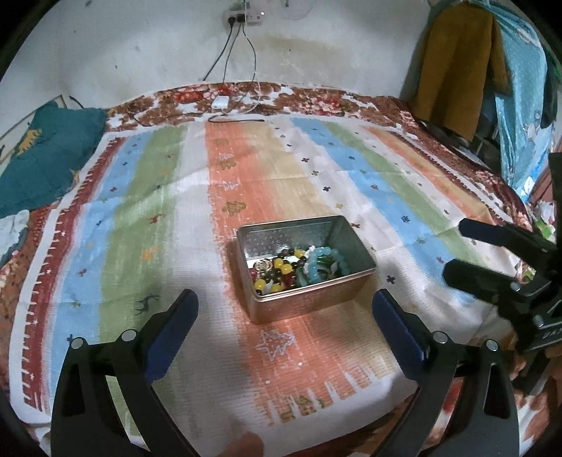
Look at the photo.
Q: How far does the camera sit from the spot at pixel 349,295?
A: 25 centimetres
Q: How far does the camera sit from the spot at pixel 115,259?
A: 25 centimetres
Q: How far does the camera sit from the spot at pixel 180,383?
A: 16 centimetres
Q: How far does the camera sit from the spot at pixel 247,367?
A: 19 centimetres
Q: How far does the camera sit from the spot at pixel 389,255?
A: 32 centimetres
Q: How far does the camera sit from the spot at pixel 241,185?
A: 41 centimetres
